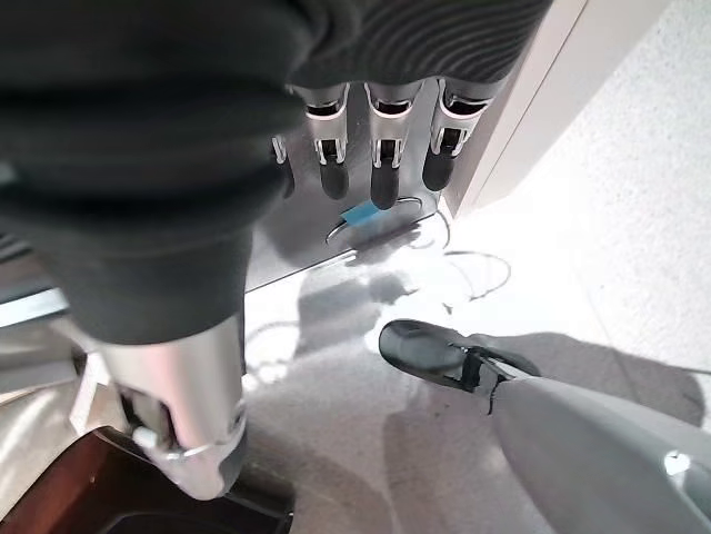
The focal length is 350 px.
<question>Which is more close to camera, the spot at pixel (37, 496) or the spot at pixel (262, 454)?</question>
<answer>spot at pixel (37, 496)</answer>
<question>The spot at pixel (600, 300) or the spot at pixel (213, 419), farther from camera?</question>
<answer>spot at pixel (600, 300)</answer>
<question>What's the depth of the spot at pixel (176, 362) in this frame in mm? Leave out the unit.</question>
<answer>66</answer>
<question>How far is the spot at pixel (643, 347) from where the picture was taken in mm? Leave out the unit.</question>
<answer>500</answer>
